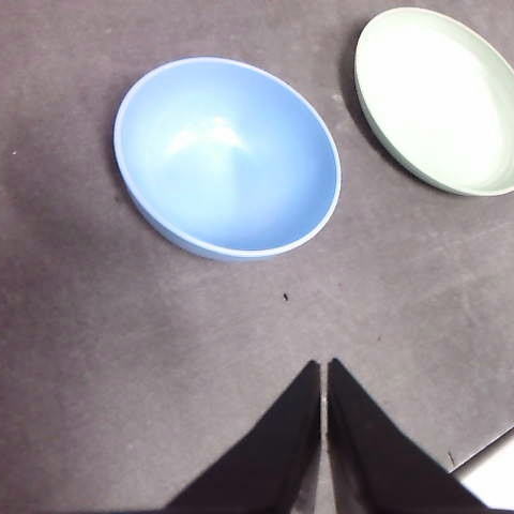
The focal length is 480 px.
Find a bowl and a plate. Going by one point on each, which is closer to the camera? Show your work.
Bowl: pixel (228, 160), depth ~ 34.1 cm
Plate: pixel (446, 99), depth ~ 47.3 cm
Comparison: 34.1 < 47.3
Closer to the camera: bowl
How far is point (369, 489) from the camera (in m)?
0.070
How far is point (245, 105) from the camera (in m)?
0.336
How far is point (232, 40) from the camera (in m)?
0.395
